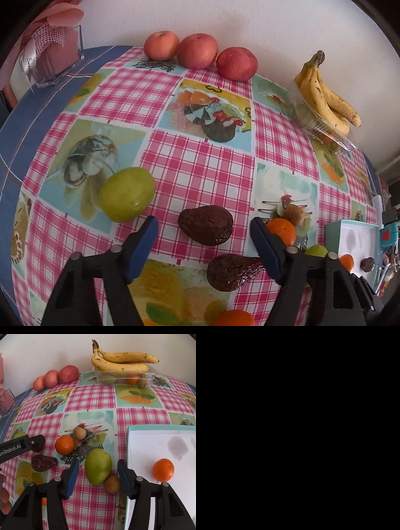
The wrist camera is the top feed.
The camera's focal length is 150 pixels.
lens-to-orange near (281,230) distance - 12.3 cm
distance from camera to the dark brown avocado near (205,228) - 11.4 cm
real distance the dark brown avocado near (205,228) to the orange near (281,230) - 7.2 cm
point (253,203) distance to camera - 15.6 cm
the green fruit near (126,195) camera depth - 10.0 cm
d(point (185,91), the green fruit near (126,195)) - 16.7 cm
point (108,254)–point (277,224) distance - 13.8 cm
